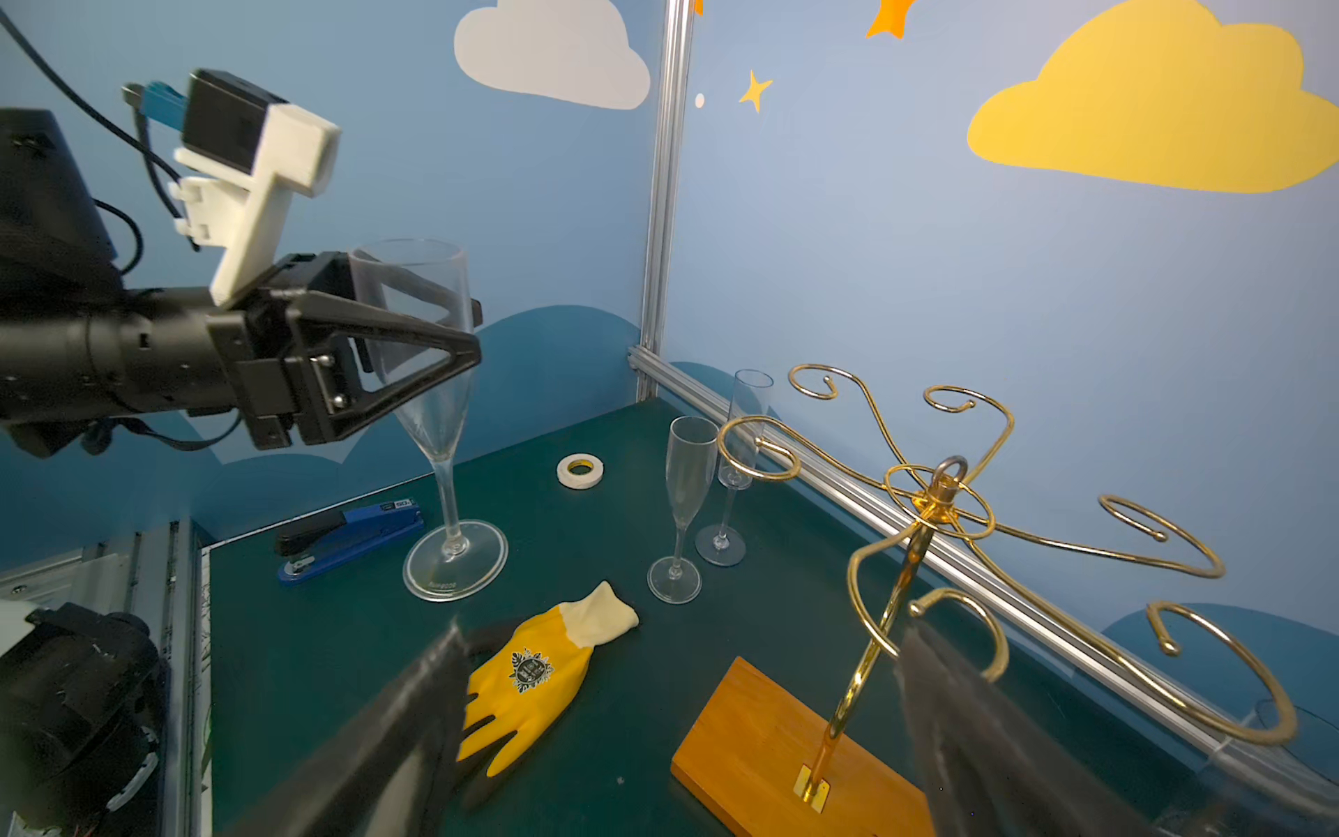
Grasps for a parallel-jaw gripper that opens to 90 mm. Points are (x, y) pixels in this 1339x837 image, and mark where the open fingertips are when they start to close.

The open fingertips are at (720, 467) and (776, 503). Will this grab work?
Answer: Yes

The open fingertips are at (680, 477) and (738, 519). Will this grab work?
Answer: No

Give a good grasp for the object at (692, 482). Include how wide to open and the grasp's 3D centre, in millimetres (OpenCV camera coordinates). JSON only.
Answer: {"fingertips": [[658, 458], [717, 476]], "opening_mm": 67, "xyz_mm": [18, 77, 507]}

